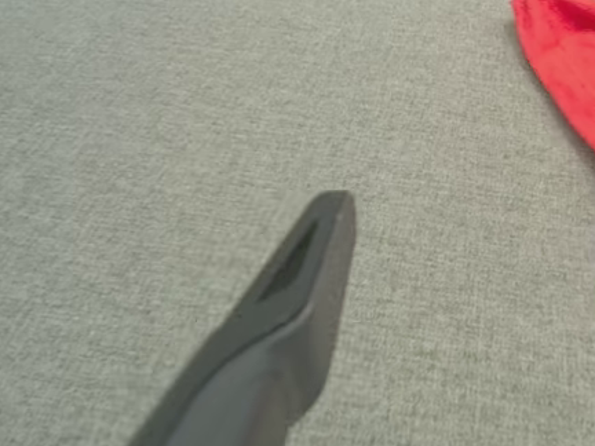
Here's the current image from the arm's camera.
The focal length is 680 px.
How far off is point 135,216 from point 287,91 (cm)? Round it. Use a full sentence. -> Point 287,91 and point 135,216 are 8 cm apart.
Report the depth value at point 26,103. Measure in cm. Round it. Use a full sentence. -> The camera is separated from point 26,103 by 27 cm.
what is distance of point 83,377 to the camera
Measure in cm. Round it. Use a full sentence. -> The camera is separated from point 83,377 by 19 cm.
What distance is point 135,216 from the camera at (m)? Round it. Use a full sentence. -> The distance from the camera to point 135,216 is 0.23 m.
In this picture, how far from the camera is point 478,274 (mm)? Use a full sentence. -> The distance from the camera to point 478,274 is 196 mm.
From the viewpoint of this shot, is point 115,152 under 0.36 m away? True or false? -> true
